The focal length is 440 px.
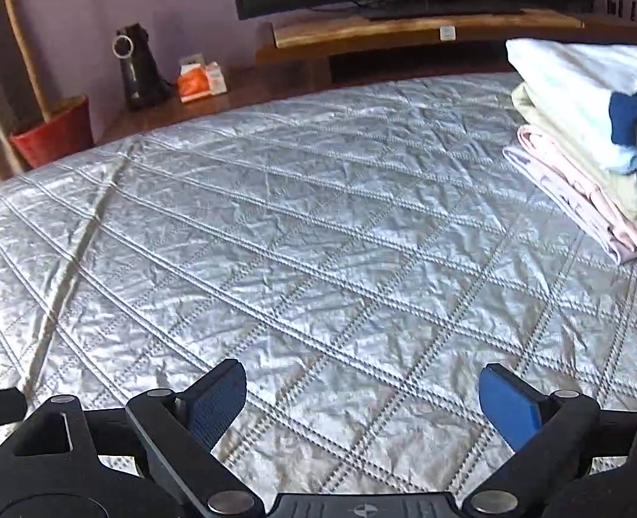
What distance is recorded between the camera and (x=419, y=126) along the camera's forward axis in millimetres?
473

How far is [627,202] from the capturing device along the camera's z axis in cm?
25.1

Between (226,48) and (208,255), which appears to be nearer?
(208,255)

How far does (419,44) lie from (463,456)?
39.60 inches

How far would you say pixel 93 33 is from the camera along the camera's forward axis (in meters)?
1.209

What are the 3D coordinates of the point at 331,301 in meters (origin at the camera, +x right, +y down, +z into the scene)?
(0.008, 0.027, 0.288)

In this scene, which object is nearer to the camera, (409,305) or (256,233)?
(409,305)

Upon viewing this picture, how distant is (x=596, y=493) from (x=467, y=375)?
0.185m

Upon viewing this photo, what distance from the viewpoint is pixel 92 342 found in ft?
0.969

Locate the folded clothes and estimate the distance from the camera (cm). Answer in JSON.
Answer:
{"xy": [622, 130], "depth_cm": 20.8}

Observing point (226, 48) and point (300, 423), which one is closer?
point (300, 423)

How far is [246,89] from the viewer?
3.656 feet

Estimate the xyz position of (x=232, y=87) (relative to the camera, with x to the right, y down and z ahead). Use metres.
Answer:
(-0.242, -0.467, 1.147)

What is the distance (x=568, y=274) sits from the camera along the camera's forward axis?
26.9 centimetres

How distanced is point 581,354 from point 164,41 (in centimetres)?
146.1

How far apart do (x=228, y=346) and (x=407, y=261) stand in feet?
0.443

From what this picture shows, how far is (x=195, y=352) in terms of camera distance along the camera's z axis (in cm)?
27.3

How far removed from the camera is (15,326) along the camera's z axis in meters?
0.323
